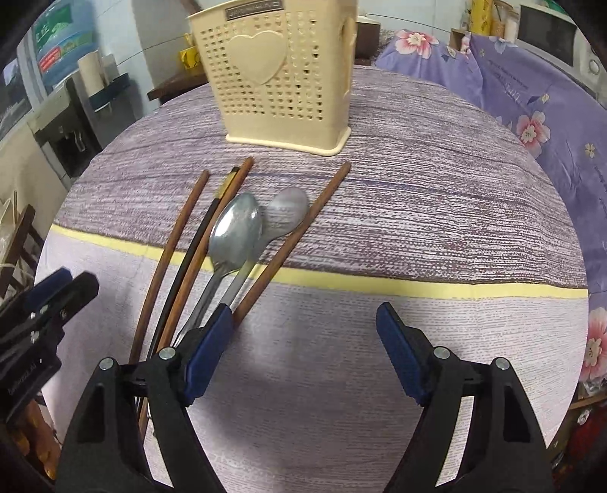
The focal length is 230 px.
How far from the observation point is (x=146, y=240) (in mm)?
166

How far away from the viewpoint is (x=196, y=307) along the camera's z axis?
13.0cm

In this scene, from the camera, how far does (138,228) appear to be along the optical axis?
0.573 feet

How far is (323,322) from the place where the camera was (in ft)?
0.403

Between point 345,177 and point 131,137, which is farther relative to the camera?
point 131,137

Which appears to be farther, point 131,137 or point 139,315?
point 131,137

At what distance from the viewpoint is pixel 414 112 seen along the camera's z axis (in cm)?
26.1

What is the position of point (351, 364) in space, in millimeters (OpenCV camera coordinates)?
(24, 62, 108)

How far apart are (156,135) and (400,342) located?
0.402 metres

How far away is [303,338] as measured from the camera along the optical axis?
0.119 meters

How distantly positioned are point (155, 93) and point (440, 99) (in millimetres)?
892

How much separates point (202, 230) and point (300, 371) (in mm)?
118

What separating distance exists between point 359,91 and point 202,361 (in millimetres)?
392

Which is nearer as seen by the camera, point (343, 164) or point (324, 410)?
point (324, 410)

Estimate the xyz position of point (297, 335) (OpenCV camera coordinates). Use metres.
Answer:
(-0.004, 0.049, 0.120)

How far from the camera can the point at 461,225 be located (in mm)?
152

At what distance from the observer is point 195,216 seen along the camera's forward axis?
0.575 feet
